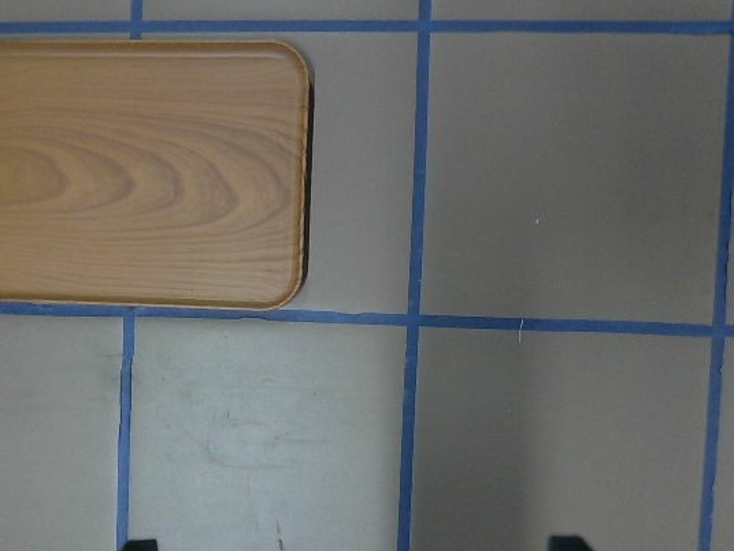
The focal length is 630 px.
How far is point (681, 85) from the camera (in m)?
0.501
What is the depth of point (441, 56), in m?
0.516
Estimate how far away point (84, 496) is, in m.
0.552
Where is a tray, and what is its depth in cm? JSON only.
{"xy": [129, 172], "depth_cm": 53.8}
